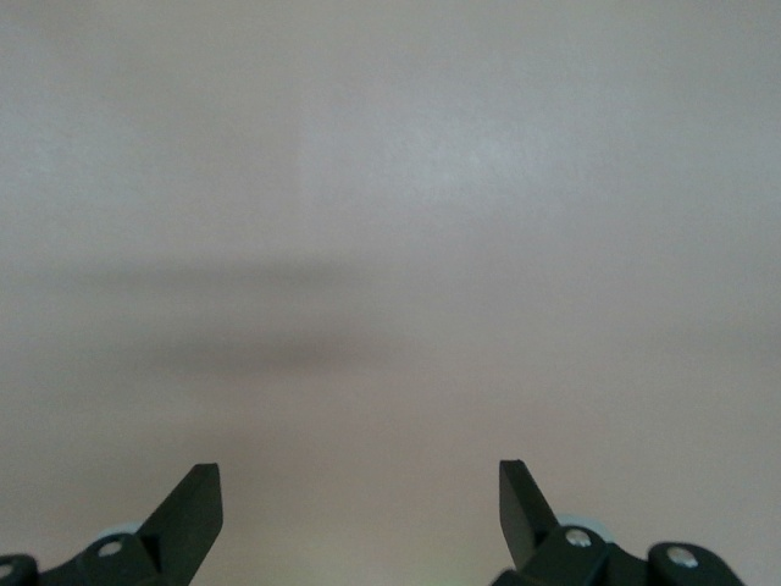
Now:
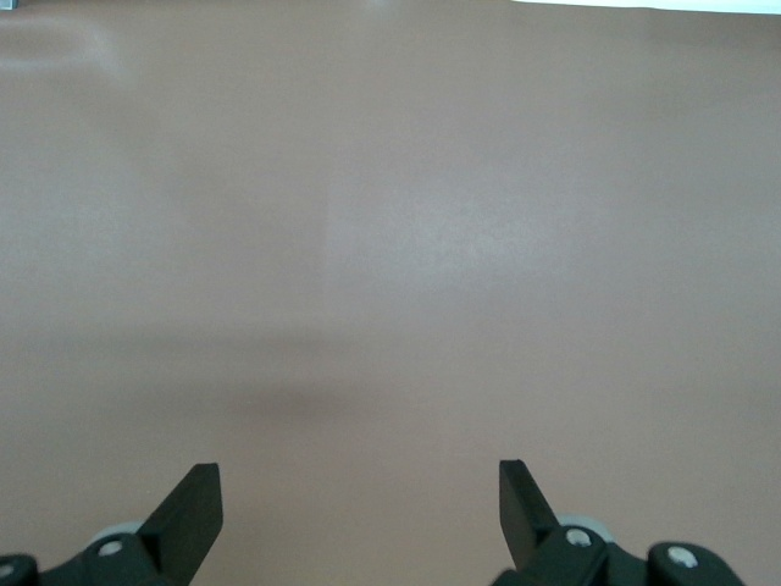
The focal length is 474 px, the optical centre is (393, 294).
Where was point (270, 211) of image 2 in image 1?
[232, 116]
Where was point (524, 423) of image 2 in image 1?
[530, 354]
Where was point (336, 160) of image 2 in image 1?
[308, 49]
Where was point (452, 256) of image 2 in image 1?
[449, 166]
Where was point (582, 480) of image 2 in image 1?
[593, 413]
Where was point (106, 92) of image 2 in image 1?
out of view
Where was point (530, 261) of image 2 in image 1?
[541, 170]
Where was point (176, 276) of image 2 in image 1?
[128, 197]
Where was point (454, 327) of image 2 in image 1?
[453, 249]
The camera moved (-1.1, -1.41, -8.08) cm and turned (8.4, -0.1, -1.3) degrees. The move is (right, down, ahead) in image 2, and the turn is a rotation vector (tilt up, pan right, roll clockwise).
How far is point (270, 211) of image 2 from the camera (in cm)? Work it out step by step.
Same point in image 1: (232, 116)
Lens distortion: small
Corrected for the turn = (232, 116) rotated by (-8.4, 0.1, 1.3) degrees = (243, 188)
Shift in x = 243 - 270 = -27 px
Pixels from centre = 243 - 393 = -150 px
Depth = (focal length * move right - pixels from centre * move ahead) / shift = (474 * (-1.1) - (-150) * (-8.08)) / (-27) = (-521.4 - 1212) / (-27) = -1733.4 / (-27) = 64.2 cm
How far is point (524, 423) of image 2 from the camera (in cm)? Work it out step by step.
Same point in image 1: (530, 354)
Lens distortion: small
Corrected for the turn = (530, 354) rotated by (-8.4, 0.1, 1.3) degrees = (533, 430)
Shift in x = 533 - 524 = 9 px, too small to triangulate
Estimated depth: about 66.0 cm
